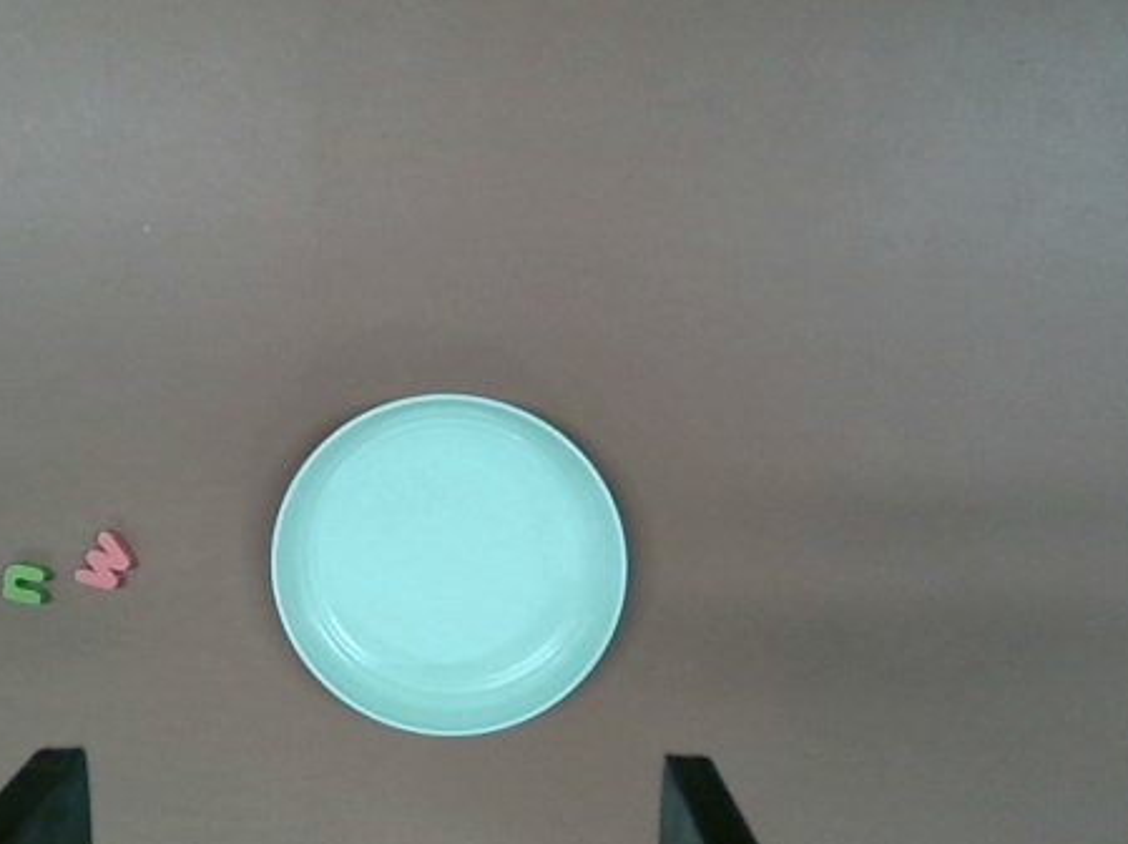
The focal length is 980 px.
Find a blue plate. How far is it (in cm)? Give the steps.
Location: (450, 543)
Edges: (326, 442), (571, 687)
Size in pixels = √((571 − 326)² + (687 − 442)²) = 346 px
Physical size ≈ 19.7 cm
Distance from the camera = focal length × physical size / size in pixels = 980 × 19.7 / 346 = 55.8 cm
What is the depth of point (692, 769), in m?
0.137
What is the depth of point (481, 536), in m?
0.560
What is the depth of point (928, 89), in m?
0.510
